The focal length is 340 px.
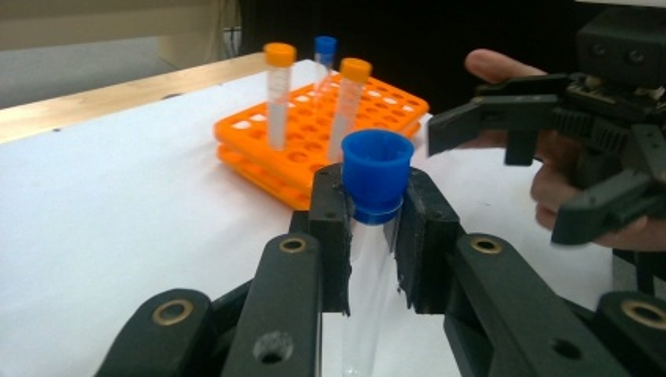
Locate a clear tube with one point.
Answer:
[369,267]

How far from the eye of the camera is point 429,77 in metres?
1.070

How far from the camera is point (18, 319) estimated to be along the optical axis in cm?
19.3

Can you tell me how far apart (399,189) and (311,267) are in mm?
36

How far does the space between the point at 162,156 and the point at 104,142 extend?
0.058 metres

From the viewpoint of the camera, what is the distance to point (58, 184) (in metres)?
0.276

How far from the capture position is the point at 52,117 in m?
0.375

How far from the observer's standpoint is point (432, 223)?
0.077m

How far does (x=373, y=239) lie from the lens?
9.5 cm

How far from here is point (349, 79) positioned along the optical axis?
0.246 metres

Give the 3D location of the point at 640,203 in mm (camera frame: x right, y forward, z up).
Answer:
(131, 144, -6)

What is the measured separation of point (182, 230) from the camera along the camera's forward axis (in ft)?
0.872

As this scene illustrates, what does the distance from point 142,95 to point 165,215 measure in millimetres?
254

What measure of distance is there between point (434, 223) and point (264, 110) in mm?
287

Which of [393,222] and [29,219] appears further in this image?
[29,219]

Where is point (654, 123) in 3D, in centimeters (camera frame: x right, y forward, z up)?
(16.4, 17.3, 3.3)

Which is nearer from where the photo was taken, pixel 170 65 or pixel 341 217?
pixel 341 217

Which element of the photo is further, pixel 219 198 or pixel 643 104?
pixel 219 198
